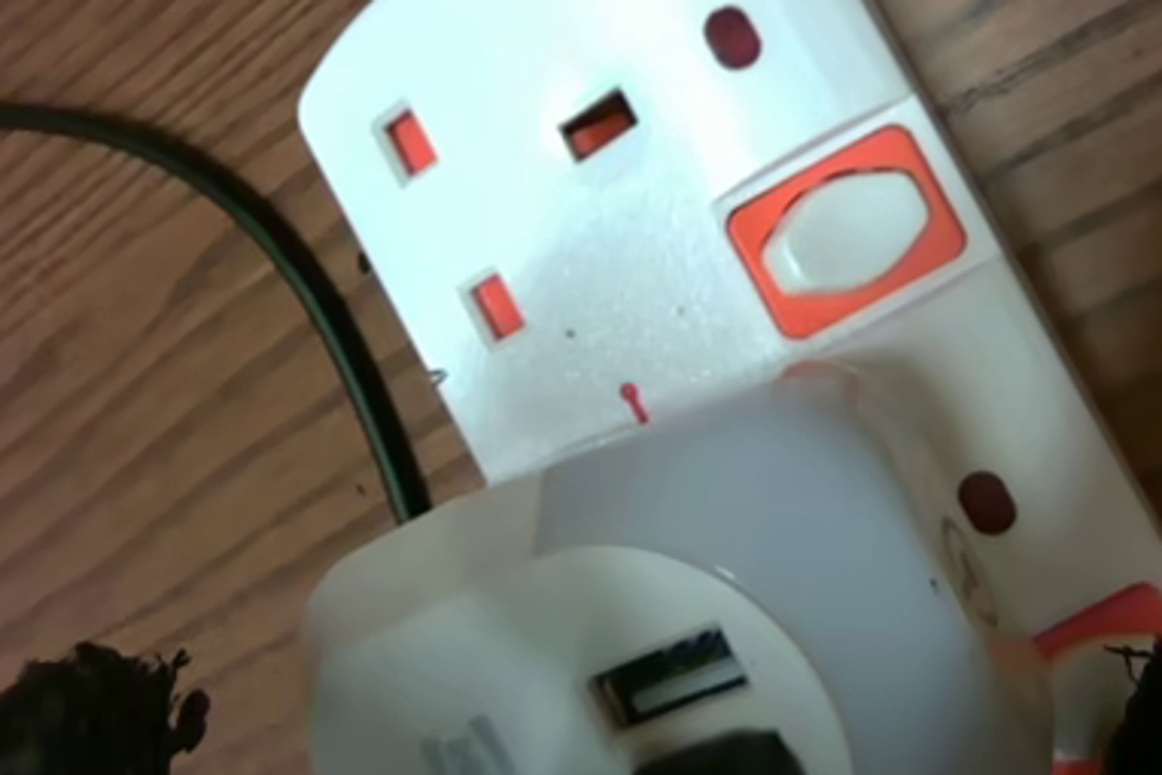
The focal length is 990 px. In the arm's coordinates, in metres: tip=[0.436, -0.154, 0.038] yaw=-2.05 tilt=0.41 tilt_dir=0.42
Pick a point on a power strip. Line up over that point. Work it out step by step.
Power strip: pixel (603, 13)
Where the gripper would land: (649, 704)
Gap right in the image ≈ -0.012 m
Gap up in the image ≈ 0.067 m
Image right, in the arm's axes = (cos(yaw), sin(yaw)) = (cos(-2.05), sin(-2.05)) = (-0.461, -0.887)
Image up, in the arm's axes = (-sin(yaw), cos(yaw)) = (0.887, -0.461)
Move = gap right × image right + gap up × image up = -0.012 × (-0.461, -0.887) + 0.067 × (0.887, -0.461) = (0.065, -0.020) m
Goal = tip + move = (0.436, -0.154) + (0.065, -0.020) = (0.501, -0.174) m
Length of the move = √(0.065² + (-0.020)²) = 0.068 m
Already lined up (within 0.02 m)? 0.068 ≥ 0.02, so no
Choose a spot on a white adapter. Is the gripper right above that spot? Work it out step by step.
White adapter: pixel (692, 563)
Where the gripper would land: (649, 704)
Gap right in the image ≈ 0.009 m
Gap up in the image ≈ 0.022 m
Image right, in the arm's axes = (cos(yaw), sin(yaw)) = (cos(-2.05), sin(-2.05)) = (-0.461, -0.887)
Image up, in the arm's axes = (-sin(yaw), cos(yaw)) = (0.887, -0.461)
Move = gap right × image right + gap up × image up = 0.009 × (-0.461, -0.887) + 0.022 × (0.887, -0.461) = (0.015, -0.018) m
Goal = tip + move = (0.436, -0.154) + (0.015, -0.018) = (0.451, -0.172) m
Length of the move = √(0.015² + (-0.018)²) = 0.023 m
Lined up (within 0.02 m)? 0.023 ≥ 0.02, so no
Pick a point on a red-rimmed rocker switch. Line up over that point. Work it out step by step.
Red-rimmed rocker switch: pixel (841, 232)
Where the gripper would land: (649, 704)
Gap right in the image ≈ 0.014 m
Gap up in the image ≈ 0.044 m
Image right, in the arm's axes = (cos(yaw), sin(yaw)) = (cos(-2.05), sin(-2.05)) = (-0.461, -0.887)
Image up, in the arm's axes = (-sin(yaw), cos(yaw)) = (0.887, -0.461)
Move = gap right × image right + gap up × image up = 0.014 × (-0.461, -0.887) + 0.044 × (0.887, -0.461) = (0.033, -0.033) m
Goal = tip + move = (0.436, -0.154) + (0.033, -0.033) = (0.469, -0.187) m
Length of the move = √(0.033² + (-0.033)²) = 0.047 m
Already lined up (within 0.02 m)? 0.047 ≥ 0.02, so no
